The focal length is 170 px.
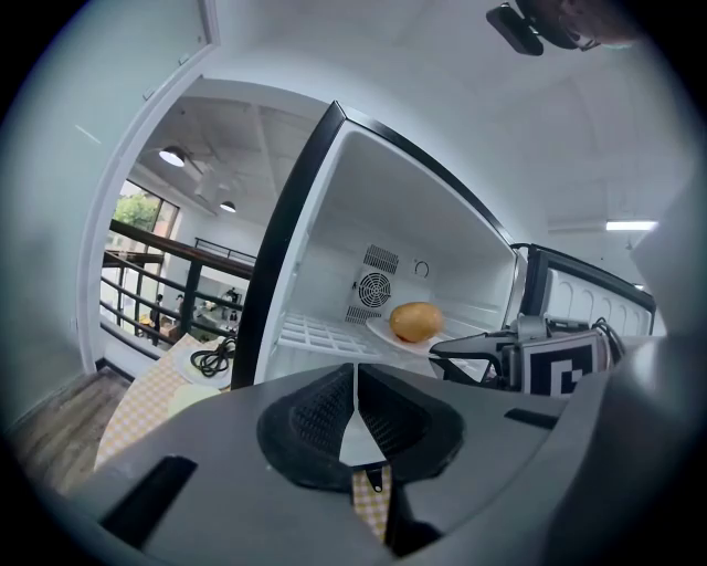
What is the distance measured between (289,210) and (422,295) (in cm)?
40.8

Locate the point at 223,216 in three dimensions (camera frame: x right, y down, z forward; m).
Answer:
(-3.553, -1.814, 3.676)

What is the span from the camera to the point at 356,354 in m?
0.205

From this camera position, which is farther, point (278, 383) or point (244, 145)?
point (244, 145)

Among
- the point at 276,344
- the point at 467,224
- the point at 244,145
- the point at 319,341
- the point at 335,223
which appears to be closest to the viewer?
the point at 276,344

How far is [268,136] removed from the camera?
2196 mm

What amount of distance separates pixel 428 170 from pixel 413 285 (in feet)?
1.003

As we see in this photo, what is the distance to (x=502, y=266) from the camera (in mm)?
277

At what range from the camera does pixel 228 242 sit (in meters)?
3.889

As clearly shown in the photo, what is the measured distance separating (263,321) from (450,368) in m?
0.224

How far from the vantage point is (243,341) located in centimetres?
12.5

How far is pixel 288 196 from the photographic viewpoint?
4.98 inches

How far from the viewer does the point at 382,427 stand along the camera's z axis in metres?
0.077

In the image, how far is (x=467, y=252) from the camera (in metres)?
0.326

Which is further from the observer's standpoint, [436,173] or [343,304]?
[343,304]

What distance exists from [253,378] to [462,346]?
224 millimetres

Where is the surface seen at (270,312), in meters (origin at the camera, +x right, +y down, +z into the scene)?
(-0.071, 0.025, 0.131)

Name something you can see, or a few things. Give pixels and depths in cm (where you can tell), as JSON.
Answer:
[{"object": "coiled cable", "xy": [214, 355]}, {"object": "food", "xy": [415, 323], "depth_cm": 24.1}]
